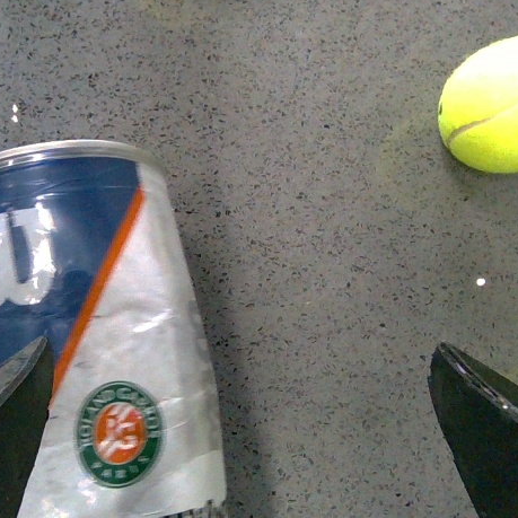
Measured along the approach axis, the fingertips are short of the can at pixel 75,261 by 5 centimetres.
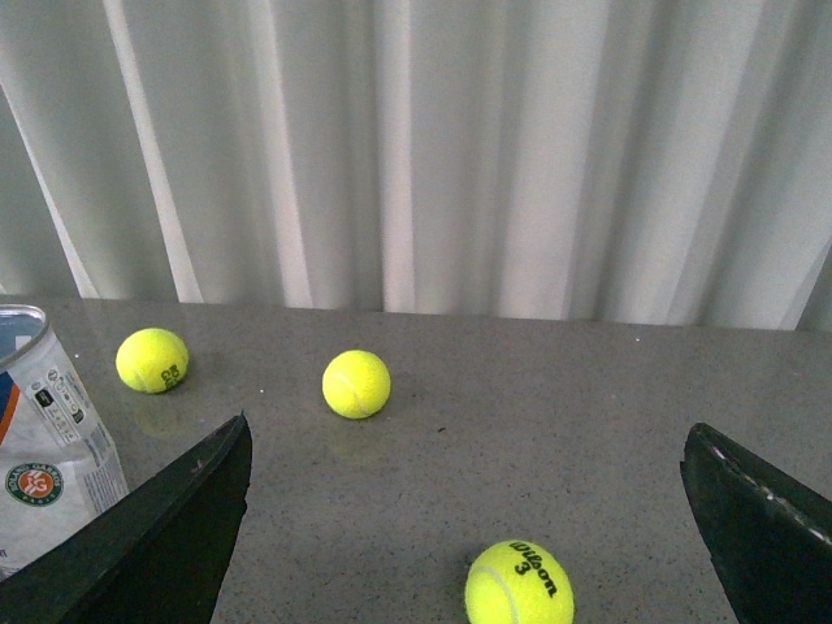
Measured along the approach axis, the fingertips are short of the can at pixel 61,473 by 12 centimetres.
